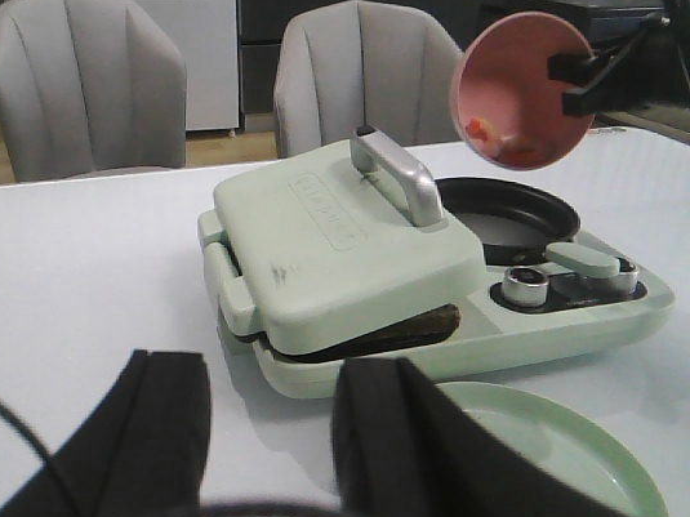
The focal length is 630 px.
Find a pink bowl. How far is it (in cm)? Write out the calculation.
Pixel: (504, 103)
Edges: (519, 13), (522, 169)
Size in the image = √((522 − 519)² + (169 − 13)²) = 156 px
Physical size ≈ 13.3 cm
Distance from the camera = focal length × physical size ÷ size in the image = 630 × 13.3 ÷ 156 = 53.7 cm
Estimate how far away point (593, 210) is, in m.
0.804
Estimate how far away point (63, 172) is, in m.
1.694
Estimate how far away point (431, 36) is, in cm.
142.7
